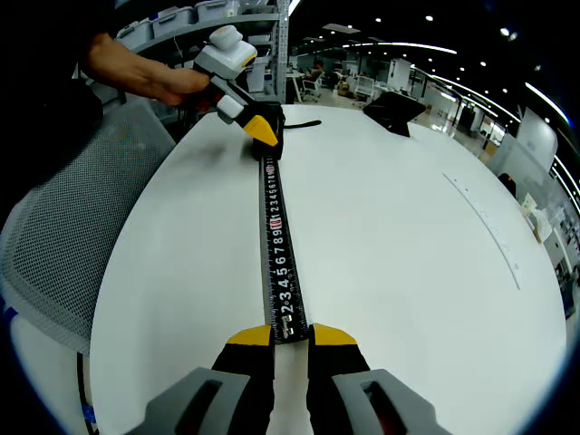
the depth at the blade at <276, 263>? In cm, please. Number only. 15.0
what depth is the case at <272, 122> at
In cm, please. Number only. 23.7
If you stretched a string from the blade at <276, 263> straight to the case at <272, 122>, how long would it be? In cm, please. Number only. 19.7
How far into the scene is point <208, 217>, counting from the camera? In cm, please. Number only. 19.9
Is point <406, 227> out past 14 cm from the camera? yes
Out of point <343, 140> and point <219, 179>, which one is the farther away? point <343, 140>
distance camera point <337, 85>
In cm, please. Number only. 392.8
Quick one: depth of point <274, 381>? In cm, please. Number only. 10.2
